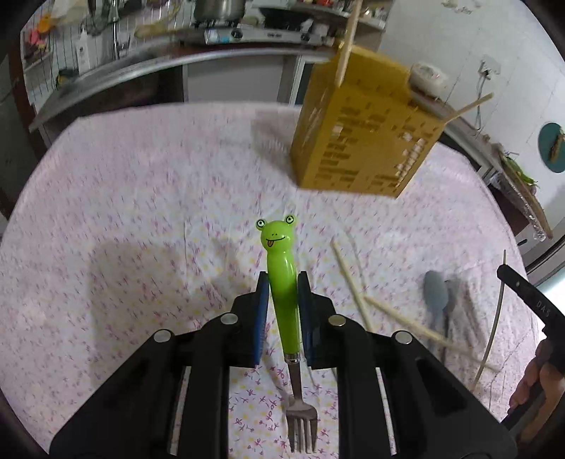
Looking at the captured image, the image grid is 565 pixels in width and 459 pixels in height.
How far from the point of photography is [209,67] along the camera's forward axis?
26.84 inches

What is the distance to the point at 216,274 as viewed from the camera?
0.170 meters

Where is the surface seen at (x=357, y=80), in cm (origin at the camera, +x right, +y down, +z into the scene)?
(8.8, -16.9, 20.3)

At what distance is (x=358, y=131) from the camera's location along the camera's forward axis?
18.6cm

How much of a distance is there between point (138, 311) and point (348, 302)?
17.7 cm

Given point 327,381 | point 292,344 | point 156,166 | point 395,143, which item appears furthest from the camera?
point 156,166

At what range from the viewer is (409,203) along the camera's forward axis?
0.273 meters

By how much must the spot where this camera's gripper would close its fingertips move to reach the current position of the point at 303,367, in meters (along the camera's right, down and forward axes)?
(0.017, 0.074, 0.011)

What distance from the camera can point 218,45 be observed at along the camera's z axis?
0.642 m

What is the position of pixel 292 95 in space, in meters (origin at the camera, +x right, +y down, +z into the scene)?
(0.057, -0.715, 1.049)

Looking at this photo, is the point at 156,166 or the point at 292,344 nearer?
the point at 292,344

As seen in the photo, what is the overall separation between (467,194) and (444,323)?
12.77 inches

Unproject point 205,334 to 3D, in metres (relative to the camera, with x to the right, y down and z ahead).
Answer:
(-0.028, 0.039, 0.068)

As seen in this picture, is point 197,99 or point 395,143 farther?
point 197,99

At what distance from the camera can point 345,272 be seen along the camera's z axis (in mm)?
193

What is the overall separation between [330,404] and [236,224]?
0.586 ft

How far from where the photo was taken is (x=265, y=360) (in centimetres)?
14.0

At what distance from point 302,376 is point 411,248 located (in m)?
0.187

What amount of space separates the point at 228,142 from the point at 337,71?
0.561 ft

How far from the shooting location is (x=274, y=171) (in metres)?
0.249

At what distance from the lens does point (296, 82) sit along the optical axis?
99.1cm

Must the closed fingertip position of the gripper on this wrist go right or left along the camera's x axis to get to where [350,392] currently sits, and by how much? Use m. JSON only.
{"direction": "right", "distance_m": 0.019}

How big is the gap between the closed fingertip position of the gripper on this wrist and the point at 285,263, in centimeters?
2.1

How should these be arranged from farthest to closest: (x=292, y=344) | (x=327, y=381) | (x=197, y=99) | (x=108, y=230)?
(x=197, y=99) → (x=108, y=230) → (x=327, y=381) → (x=292, y=344)

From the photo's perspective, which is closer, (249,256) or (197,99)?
(249,256)

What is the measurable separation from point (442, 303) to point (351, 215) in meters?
0.153

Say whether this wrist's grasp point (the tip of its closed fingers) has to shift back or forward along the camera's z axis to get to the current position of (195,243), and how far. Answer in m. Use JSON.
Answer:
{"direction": "forward", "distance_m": 0.050}
